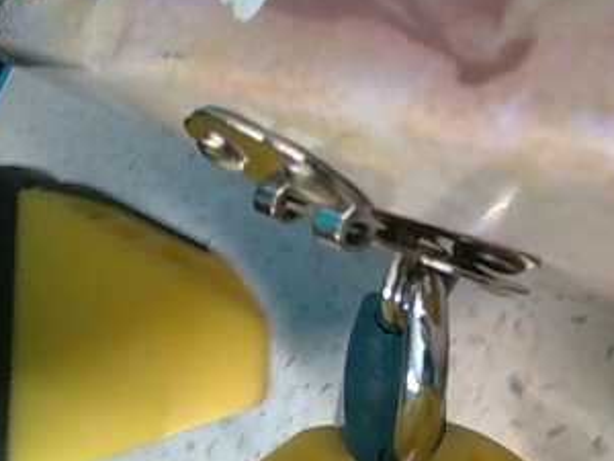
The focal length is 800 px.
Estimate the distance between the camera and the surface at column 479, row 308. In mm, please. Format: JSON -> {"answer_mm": 164}
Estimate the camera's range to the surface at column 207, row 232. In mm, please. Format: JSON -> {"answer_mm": 271}
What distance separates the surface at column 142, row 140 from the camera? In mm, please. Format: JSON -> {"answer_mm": 347}
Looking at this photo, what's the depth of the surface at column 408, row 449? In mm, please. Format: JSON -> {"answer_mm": 84}
